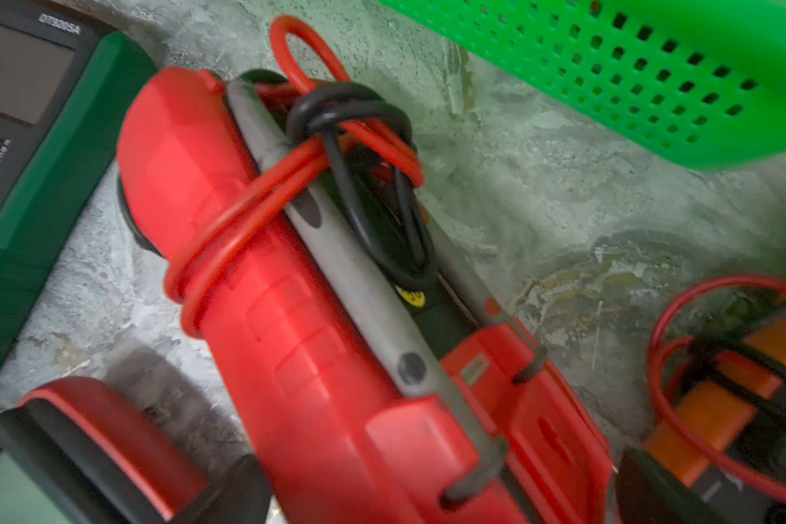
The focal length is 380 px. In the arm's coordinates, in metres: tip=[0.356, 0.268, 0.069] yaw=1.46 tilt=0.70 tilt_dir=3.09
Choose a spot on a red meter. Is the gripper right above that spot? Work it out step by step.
Red meter: pixel (337, 338)
Where the gripper would land: (449, 476)
Offset right in the picture ~ -0.023 m
Offset up in the picture ~ 0.031 m
Picture right, in the arm's axes = (cos(yaw), sin(yaw)) = (cos(1.46), sin(1.46)) = (0.111, 0.994)
Picture up, in the arm's axes = (-sin(yaw), cos(yaw)) = (-0.994, 0.111)
Move = offset right * picture right + offset up * picture up = -0.023 * (0.111, 0.994) + 0.031 * (-0.994, 0.111) = (-0.033, -0.019) m
Goal = tip + move = (0.356, 0.268) + (-0.033, -0.019) = (0.323, 0.249) m
Distance to move = sqrt((-0.033)**2 + (-0.019)**2) = 0.038 m
Lined up (within 0.02 m)? 0.038 >= 0.02, so no
